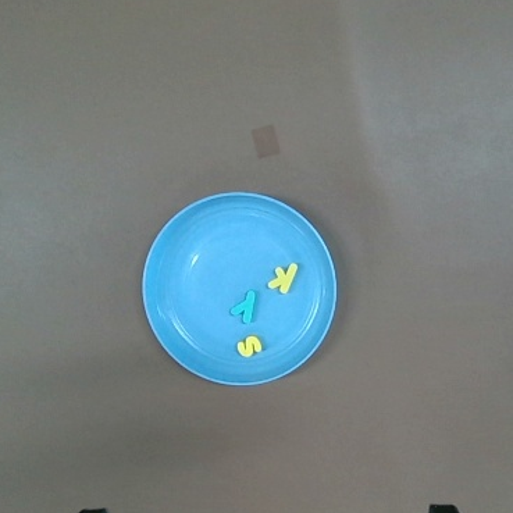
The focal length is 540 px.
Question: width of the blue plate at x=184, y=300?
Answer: Roughly 19.9 centimeters

